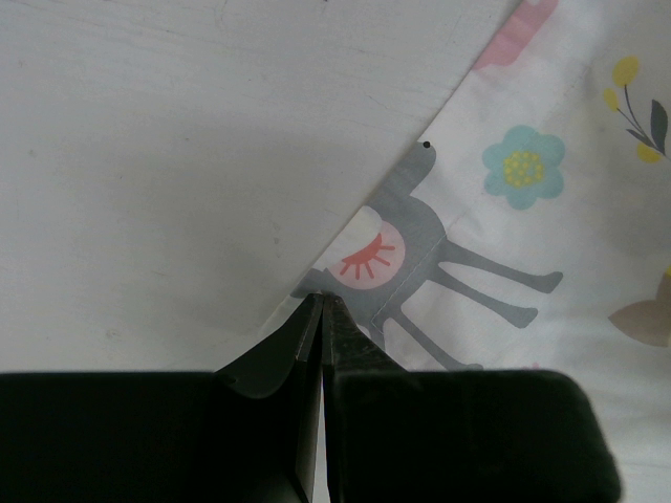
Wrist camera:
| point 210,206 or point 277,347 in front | point 277,347 |
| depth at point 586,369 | 0.14 meters |
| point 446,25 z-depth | 0.13 meters |
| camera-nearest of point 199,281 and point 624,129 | point 624,129 |
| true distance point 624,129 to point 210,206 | 0.14 meters |
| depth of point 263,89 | 0.14 meters |
